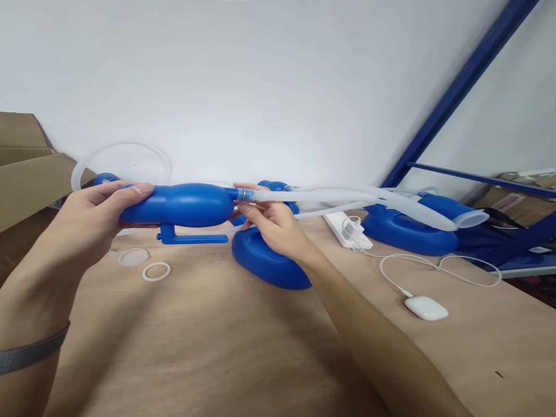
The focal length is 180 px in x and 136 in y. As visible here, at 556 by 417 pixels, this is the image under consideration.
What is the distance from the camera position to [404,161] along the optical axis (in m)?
0.746

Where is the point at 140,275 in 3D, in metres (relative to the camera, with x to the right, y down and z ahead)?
(-0.289, 0.191, 0.324)

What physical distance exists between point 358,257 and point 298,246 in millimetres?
368

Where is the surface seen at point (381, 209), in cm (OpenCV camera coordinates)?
(29.6, 0.3, 62.5)

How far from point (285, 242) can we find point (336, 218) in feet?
1.602

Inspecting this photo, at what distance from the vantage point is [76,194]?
5.38 inches

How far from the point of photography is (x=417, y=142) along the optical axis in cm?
70.7

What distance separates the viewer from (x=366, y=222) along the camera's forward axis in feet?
2.137

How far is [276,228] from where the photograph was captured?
22.9 centimetres

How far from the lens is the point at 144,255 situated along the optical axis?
0.374 m

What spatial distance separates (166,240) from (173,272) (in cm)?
24.1

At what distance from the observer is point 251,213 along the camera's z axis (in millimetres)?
229

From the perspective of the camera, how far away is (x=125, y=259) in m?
0.350

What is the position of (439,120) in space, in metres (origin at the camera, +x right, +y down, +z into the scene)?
(0.465, -0.350, 0.664)

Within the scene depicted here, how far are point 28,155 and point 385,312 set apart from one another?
92.2 centimetres

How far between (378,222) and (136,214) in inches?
25.44

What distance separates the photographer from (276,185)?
0.511 meters
